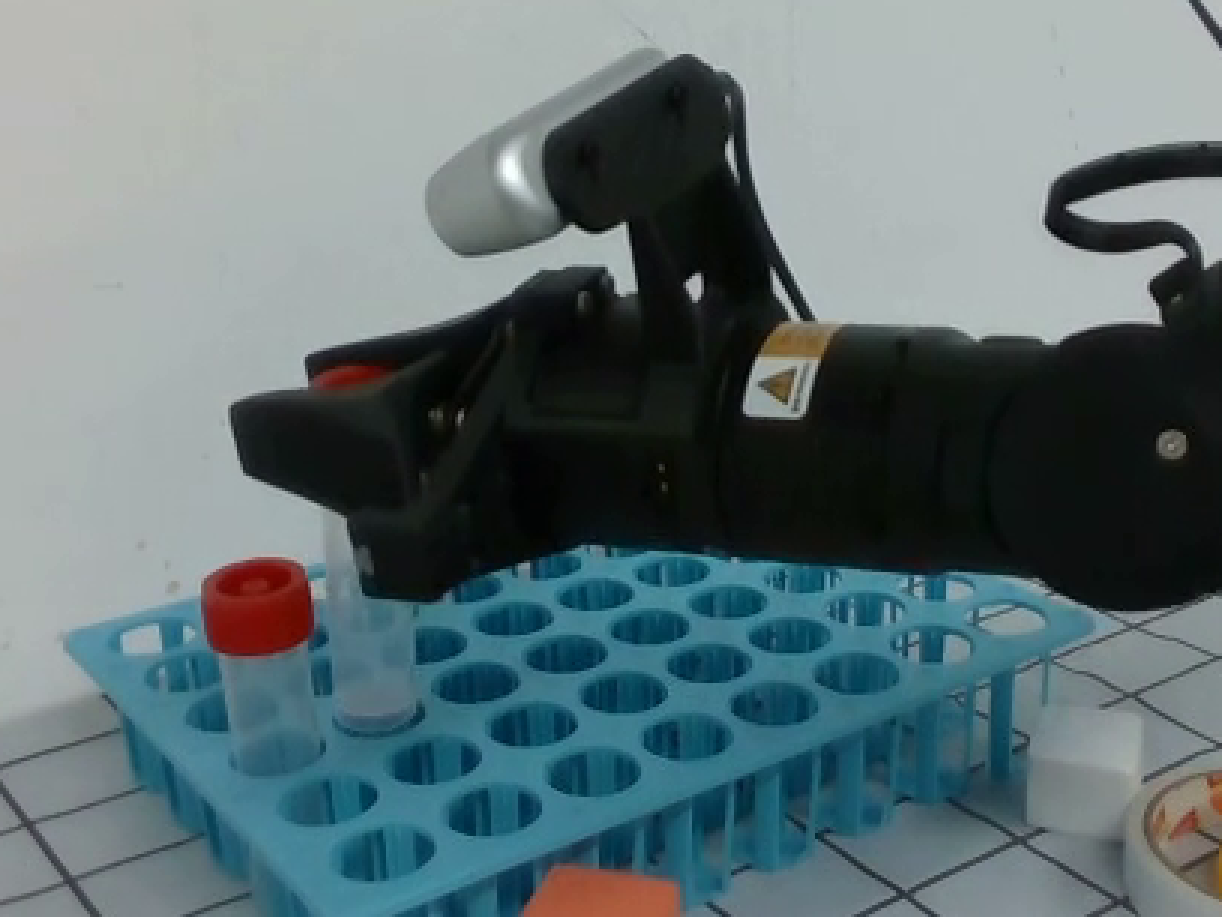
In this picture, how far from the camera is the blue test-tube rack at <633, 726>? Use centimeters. Around 53.8 cm.
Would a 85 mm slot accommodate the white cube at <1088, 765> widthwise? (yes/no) Yes.
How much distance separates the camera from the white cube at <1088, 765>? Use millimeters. Around 584 mm.
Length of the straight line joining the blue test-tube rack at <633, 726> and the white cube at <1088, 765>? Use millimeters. Around 152 mm.
